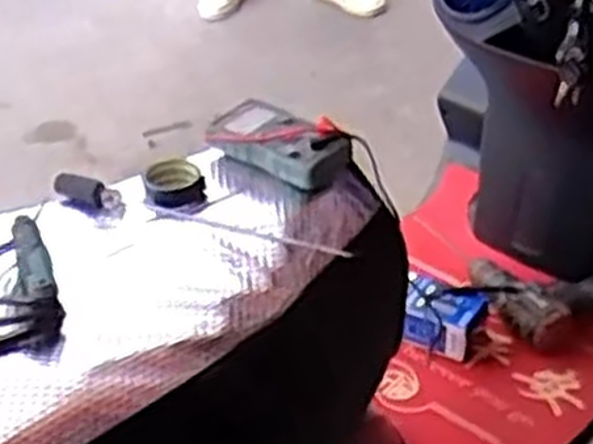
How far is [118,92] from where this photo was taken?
2299 mm

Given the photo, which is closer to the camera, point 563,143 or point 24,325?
point 24,325

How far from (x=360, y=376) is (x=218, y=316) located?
0.17m

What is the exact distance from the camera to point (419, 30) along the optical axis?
216.6 cm

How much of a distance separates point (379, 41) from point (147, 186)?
147.0 cm

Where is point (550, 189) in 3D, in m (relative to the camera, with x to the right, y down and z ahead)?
(0.296, -0.038, 1.199)

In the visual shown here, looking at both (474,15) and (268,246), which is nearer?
(268,246)

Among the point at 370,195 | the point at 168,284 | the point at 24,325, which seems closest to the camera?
the point at 24,325

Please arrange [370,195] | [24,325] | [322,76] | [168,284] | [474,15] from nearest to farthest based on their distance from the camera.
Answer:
[24,325] < [168,284] < [370,195] < [474,15] < [322,76]

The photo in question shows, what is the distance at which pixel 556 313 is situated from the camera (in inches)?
45.73

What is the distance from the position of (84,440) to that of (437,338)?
25.04 inches

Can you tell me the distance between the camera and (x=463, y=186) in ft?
4.51

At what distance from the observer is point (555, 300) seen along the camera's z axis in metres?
1.17

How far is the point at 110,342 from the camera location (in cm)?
65.2

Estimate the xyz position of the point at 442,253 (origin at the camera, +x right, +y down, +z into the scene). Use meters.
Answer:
(0.188, 0.040, 1.316)

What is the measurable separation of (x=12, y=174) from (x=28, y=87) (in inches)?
10.64

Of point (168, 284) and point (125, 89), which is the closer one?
point (168, 284)

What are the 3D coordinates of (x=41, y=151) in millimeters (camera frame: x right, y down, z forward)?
(-547, -152, 2150)

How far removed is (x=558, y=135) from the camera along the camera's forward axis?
1144 millimetres

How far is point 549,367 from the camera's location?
1.16 m

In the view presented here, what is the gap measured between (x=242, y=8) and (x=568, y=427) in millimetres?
1588

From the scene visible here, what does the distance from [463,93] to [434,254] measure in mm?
211

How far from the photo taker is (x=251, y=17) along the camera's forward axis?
7.966ft
